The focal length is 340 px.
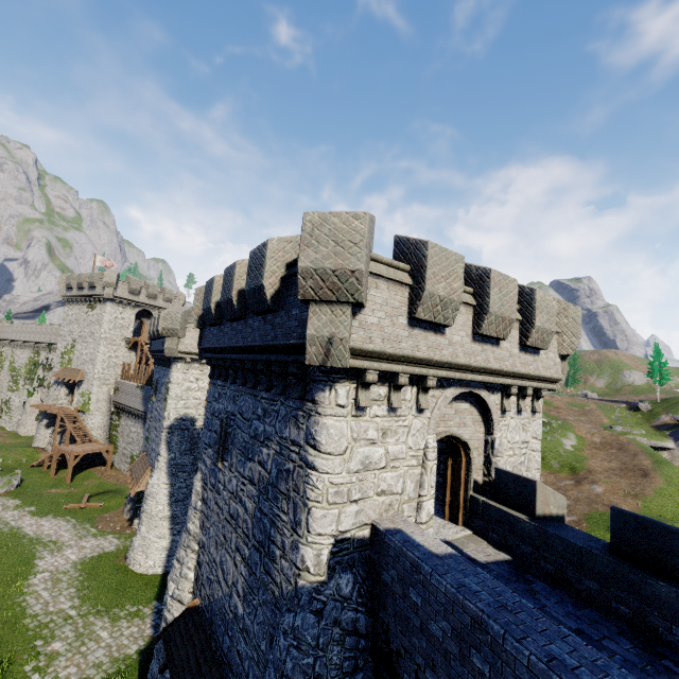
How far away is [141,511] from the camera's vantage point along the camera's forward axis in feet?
75.7

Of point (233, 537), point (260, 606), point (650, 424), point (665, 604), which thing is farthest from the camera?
point (650, 424)

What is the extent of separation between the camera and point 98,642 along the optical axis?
1627 centimetres

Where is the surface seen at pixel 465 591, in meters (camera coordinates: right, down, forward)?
(2.02, 4.05, 5.46)

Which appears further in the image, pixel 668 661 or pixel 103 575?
pixel 103 575

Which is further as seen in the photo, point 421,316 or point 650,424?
point 650,424

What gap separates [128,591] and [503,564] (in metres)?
22.1

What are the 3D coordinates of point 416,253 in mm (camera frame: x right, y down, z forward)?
(1834, -2061, 8094)

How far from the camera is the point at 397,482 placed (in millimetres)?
8375

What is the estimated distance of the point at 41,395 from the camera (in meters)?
51.0

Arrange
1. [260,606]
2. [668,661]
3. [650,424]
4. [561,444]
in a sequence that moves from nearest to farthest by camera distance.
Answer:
[668,661] → [260,606] → [561,444] → [650,424]

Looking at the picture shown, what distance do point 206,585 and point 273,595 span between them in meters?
5.59

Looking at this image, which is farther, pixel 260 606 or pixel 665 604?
pixel 260 606

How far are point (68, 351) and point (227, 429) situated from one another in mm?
44748

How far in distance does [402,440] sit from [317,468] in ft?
7.84

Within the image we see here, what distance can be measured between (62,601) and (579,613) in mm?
25009

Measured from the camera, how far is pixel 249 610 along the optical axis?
8875mm

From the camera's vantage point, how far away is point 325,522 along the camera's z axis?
721cm

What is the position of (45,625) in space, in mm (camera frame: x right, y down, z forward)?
(-14715, 14291, 16969)

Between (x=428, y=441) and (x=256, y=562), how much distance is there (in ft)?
18.2

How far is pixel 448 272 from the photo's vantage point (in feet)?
26.8

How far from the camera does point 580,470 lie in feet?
126

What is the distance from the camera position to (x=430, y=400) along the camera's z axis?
30.0ft
